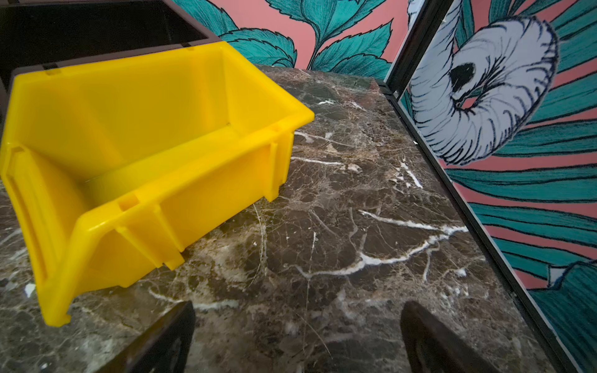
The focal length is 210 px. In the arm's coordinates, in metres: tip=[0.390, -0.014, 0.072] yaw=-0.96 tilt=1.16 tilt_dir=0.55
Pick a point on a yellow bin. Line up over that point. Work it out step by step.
Yellow bin: at (146, 144)
Where the gripper would land: (281, 333)
Offset right in the picture ≈ -0.130 m
Offset up in the picture ≈ 0.133 m
Picture right, in the arm's axes = (cos(yaw), sin(yaw)) = (cos(-0.96), sin(-0.96)) = (0.574, -0.819)
Picture up, in the arm's axes = (-sin(yaw), cos(yaw)) = (0.819, 0.574)
Move = offset right × picture right + offset up × picture up = -0.130 × (0.574, -0.819) + 0.133 × (0.819, 0.574) = (0.034, 0.183) m
Target = tip + move = (0.390, -0.014) + (0.034, 0.183) = (0.424, 0.169) m
Distance to move = √(0.034² + 0.183²) = 0.186 m
Already lined up (within 0.02 m)? 0.186 ≥ 0.02, so no
